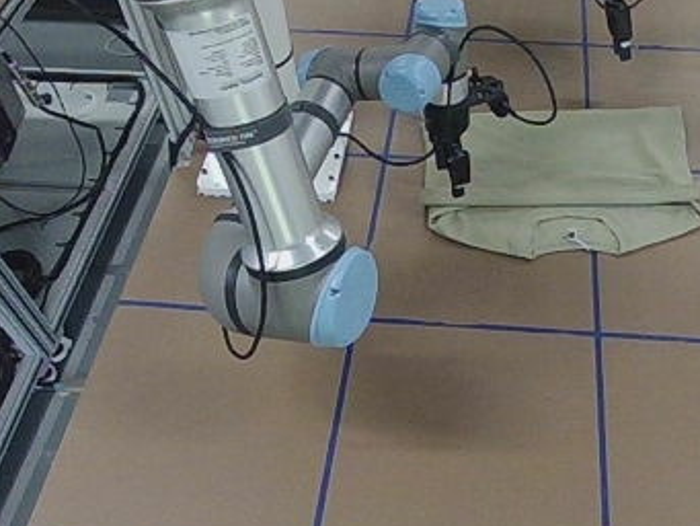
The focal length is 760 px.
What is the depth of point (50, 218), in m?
2.355
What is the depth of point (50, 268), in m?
2.242
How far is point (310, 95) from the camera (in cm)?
106.2
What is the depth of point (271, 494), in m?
1.073
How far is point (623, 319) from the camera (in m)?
1.258
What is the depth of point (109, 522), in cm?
105.0
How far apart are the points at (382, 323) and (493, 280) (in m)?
0.207
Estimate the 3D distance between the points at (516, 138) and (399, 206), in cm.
28.6
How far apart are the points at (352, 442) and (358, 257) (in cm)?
37.0
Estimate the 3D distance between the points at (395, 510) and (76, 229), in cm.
176.9
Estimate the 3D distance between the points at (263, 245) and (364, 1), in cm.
121.2
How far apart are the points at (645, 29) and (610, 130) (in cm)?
38.6
